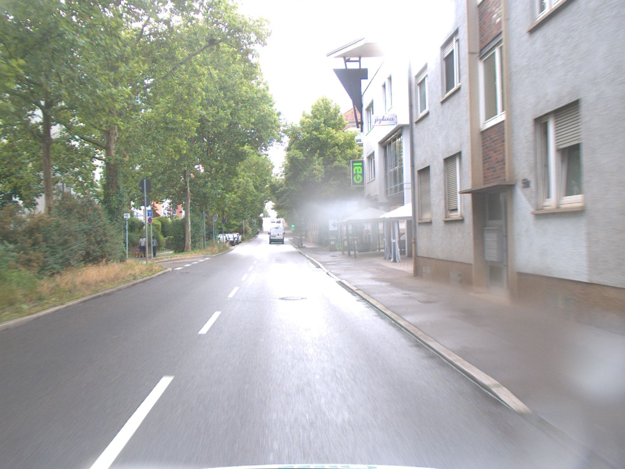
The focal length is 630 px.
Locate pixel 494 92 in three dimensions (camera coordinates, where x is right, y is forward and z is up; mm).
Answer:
(4155, 14529, 3087)

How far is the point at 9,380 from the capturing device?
6530mm

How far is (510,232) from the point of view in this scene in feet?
41.3

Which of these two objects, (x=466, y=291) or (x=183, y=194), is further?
(x=183, y=194)

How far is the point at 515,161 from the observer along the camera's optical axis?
40.0 ft

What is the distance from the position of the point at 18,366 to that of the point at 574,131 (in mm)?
8604

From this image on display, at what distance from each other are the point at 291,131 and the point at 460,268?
159 feet

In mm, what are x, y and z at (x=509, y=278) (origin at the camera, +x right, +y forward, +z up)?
(4139, 13415, -880)

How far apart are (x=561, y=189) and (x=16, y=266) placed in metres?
10.7

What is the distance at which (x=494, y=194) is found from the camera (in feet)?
47.5

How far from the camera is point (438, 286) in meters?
16.4

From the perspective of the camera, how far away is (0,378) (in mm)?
6742

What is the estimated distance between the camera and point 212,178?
54858 millimetres

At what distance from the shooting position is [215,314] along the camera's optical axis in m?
11.9

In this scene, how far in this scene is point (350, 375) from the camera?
22.5 ft

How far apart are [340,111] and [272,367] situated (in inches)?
2263

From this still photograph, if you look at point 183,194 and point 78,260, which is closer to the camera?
point 78,260

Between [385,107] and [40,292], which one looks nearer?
[40,292]

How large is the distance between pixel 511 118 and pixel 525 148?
764 millimetres

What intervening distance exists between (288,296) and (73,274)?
18.3 feet

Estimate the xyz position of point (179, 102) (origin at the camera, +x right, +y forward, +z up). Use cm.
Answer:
(-622, 2918, 585)

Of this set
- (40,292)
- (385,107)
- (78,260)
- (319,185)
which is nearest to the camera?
(40,292)

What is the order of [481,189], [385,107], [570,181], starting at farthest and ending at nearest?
[385,107]
[481,189]
[570,181]
